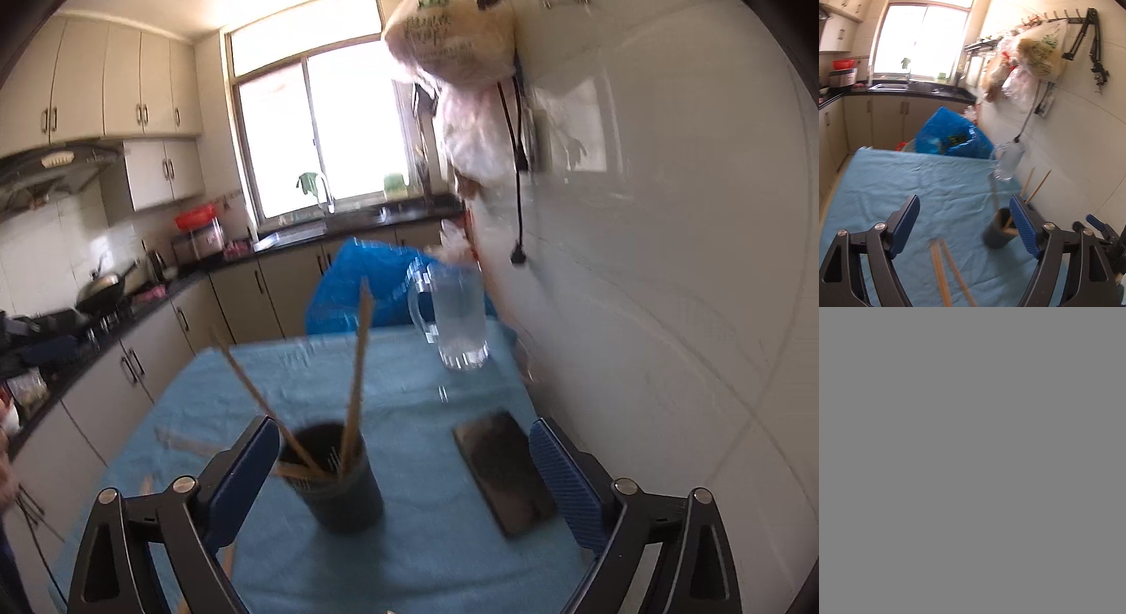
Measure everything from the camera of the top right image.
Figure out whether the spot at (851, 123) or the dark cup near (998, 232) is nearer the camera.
the dark cup near (998, 232)
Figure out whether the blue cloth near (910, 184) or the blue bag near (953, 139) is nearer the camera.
the blue cloth
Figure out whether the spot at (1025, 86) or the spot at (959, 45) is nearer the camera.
the spot at (1025, 86)
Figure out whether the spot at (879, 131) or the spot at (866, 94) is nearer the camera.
the spot at (866, 94)
